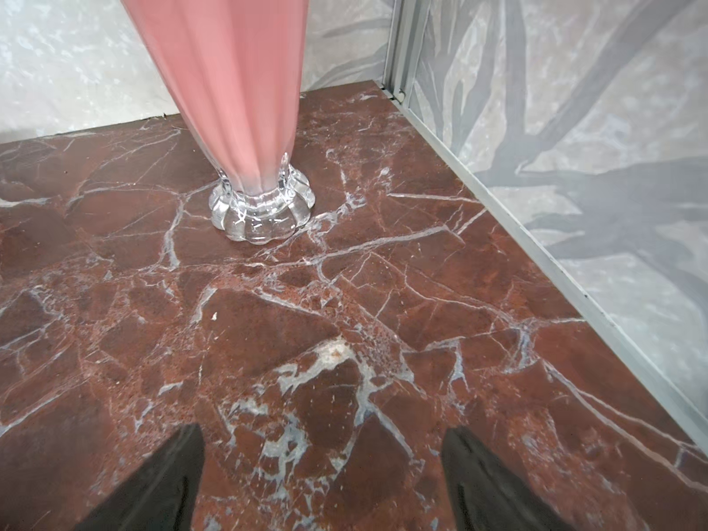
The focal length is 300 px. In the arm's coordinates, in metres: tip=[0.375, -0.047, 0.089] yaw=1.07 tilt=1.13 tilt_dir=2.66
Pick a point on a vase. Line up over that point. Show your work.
Vase: pixel (262, 211)
Spot straight below the gripper: (325, 471)
Offset right in the image ≈ -0.052 m
Offset up in the image ≈ 0.163 m
Image right, in the arm's axes = (cos(yaw), sin(yaw)) = (cos(1.07), sin(1.07)) = (0.480, 0.877)
Image up, in the arm's axes = (-sin(yaw), cos(yaw)) = (-0.877, 0.480)
Move = offset right · image right + offset up · image up = -0.052 · (0.480, 0.877) + 0.163 · (-0.877, 0.480) = (-0.168, 0.033) m
Goal = tip + move = (0.375, -0.047) + (-0.168, 0.033) = (0.207, -0.014) m
Length of the move = √((-0.168)² + 0.033²) = 0.171 m
Lined up before moving (within 0.02 m)? 0.171 ≥ 0.02, so no
